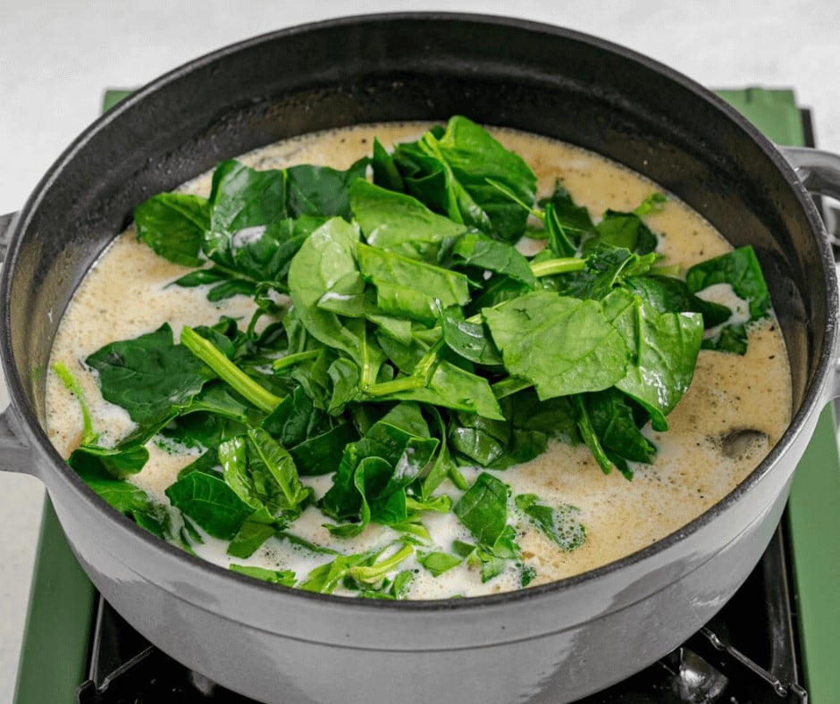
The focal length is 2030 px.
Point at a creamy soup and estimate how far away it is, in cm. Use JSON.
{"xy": [551, 478], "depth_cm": 63.5}
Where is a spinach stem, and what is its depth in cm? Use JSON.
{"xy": [229, 371], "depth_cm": 64.6}
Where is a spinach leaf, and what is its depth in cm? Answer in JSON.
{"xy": [319, 280], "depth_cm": 64.8}
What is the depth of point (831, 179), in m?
0.673
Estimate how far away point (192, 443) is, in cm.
64.7
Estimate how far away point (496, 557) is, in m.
0.613
